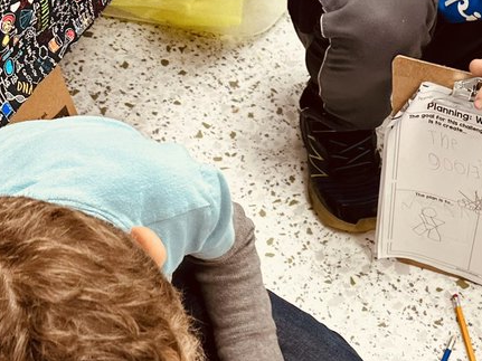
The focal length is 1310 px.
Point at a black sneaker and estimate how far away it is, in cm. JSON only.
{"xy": [340, 171], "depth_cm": 164.1}
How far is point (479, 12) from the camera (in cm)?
159.6
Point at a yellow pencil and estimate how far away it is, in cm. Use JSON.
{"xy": [470, 351], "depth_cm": 158.2}
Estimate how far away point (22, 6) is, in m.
1.483
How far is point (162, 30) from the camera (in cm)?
184.8
